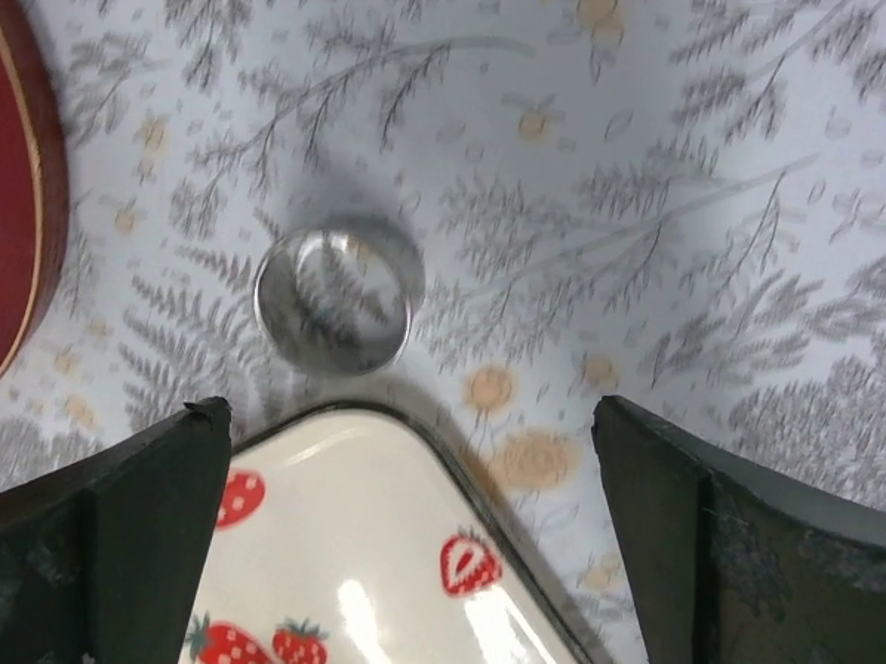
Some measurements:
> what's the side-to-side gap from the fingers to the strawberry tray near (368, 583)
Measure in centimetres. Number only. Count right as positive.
-2.3
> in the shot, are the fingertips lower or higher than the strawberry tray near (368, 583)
higher
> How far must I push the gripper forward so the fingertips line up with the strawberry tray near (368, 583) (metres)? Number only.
0.027
